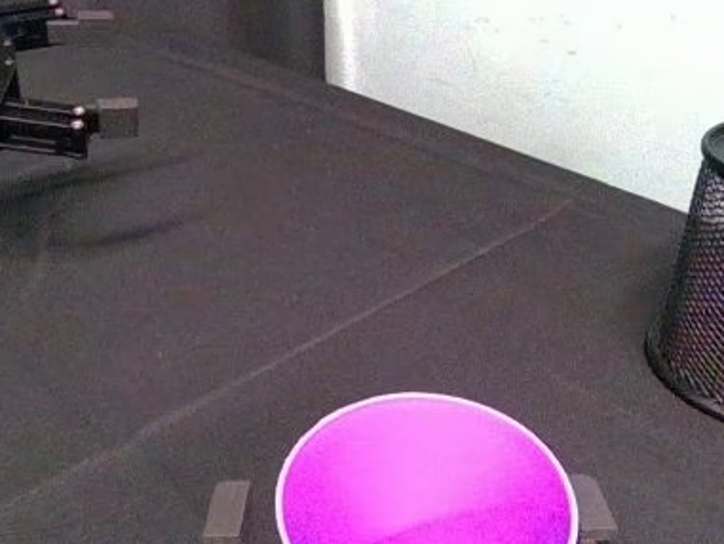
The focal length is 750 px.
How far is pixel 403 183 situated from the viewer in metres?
0.487

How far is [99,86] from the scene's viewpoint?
26.08 inches

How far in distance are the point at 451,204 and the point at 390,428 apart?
11.34 inches

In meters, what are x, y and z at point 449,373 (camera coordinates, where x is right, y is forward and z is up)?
(0.037, 0.322, -0.043)

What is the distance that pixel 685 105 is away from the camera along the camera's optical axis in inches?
27.79

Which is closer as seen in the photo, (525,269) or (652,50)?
(525,269)

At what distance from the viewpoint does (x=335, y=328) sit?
34.9 centimetres

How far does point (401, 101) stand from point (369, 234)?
2.075 feet

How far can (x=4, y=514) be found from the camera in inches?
10.07

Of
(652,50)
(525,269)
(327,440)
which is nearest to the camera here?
(327,440)

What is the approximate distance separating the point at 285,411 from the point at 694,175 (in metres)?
0.570

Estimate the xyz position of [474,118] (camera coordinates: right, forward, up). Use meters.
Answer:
(0.139, 0.927, 0.190)

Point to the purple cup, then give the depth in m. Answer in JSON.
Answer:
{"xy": [426, 537], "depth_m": 0.204}

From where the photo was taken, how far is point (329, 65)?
112.0 centimetres

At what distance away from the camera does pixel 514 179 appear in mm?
490

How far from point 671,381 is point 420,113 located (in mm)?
740

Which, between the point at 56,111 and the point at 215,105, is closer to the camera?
the point at 56,111

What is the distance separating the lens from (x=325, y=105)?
61.3 centimetres
